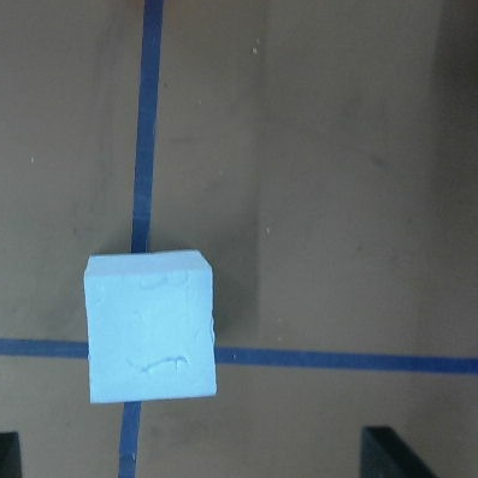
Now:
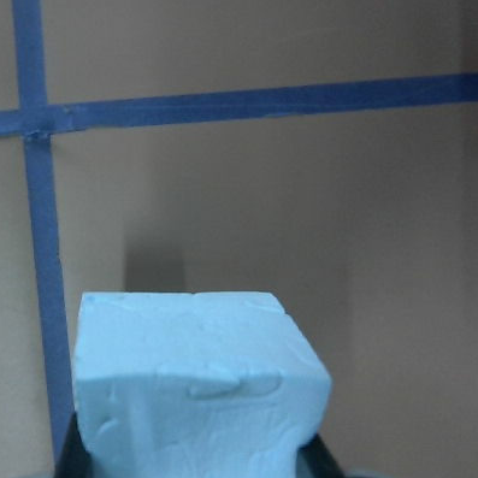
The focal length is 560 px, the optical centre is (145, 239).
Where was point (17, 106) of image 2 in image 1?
out of view
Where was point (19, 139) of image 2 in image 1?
out of view
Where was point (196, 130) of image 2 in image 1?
out of view
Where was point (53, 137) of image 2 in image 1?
out of view
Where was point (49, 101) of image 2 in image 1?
out of view
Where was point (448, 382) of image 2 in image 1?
out of view
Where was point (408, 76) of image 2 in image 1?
out of view
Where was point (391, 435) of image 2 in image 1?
out of view
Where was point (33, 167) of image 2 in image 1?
out of view
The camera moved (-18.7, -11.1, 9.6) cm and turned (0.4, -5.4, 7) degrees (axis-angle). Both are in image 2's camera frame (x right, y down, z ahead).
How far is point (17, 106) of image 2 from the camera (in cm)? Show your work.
In image 1: out of view, so can't triangulate
Depth ≈ 20.3 cm
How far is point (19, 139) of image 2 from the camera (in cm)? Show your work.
In image 1: out of view, so can't triangulate
Depth ≈ 20.4 cm
